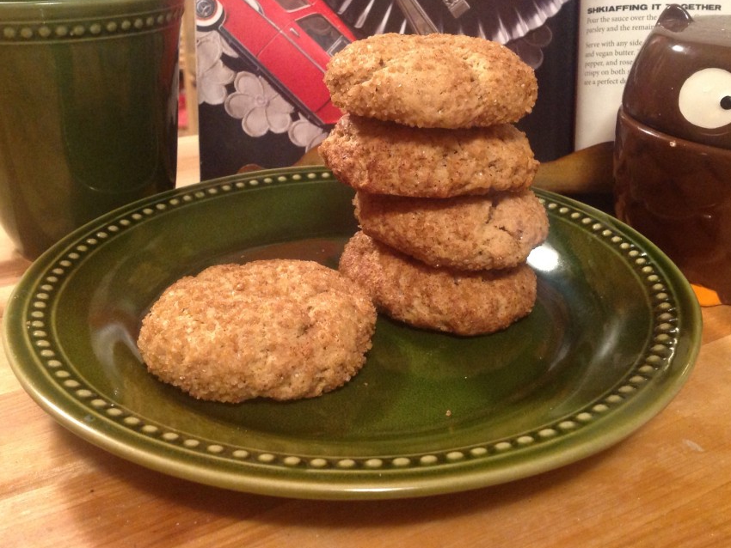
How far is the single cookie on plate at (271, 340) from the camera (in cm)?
25.5
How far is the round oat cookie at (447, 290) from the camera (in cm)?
28.7
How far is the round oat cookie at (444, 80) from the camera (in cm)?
25.4
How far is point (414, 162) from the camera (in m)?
0.265
